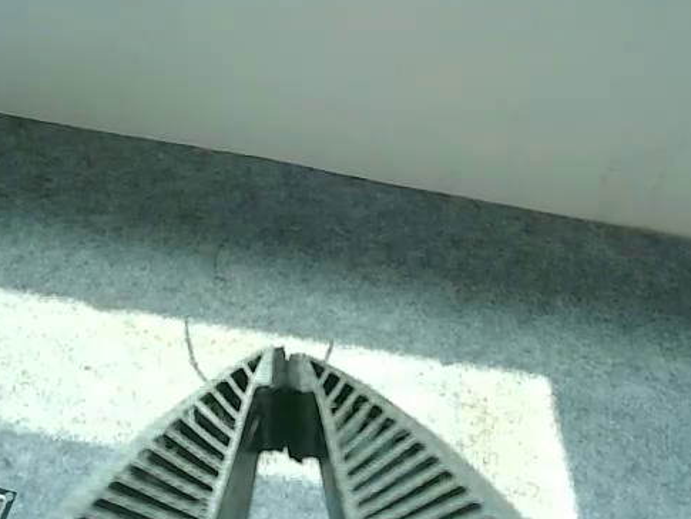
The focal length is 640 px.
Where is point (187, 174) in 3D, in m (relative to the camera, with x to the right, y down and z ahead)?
(-0.115, -0.062, 0.464)

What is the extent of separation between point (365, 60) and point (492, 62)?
0.258ft

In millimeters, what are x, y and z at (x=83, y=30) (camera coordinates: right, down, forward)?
(-168, -147, 407)

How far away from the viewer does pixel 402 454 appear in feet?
0.327

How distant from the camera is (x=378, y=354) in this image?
1.349 feet

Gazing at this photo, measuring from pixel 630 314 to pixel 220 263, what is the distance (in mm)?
289

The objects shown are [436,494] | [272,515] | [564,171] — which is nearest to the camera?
[436,494]

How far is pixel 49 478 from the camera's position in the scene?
13.51 inches

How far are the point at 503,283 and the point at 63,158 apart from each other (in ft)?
1.065

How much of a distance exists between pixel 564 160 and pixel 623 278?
9.9cm

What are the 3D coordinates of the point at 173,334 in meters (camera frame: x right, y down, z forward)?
(-0.106, 0.046, 0.396)

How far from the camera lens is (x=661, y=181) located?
463mm

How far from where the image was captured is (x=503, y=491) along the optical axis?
0.378 meters

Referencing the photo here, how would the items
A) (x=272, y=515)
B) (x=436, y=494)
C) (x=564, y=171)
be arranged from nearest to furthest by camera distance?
(x=436, y=494) < (x=272, y=515) < (x=564, y=171)

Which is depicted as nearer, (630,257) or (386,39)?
(386,39)

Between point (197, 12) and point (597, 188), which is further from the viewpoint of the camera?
point (597, 188)

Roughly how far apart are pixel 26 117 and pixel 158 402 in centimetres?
24.7

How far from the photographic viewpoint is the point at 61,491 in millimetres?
341

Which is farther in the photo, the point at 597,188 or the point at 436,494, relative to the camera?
the point at 597,188

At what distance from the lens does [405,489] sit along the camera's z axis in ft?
0.303

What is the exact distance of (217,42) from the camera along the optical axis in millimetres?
404

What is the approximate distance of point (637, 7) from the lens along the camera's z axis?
0.355 meters

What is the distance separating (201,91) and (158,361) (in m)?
0.184
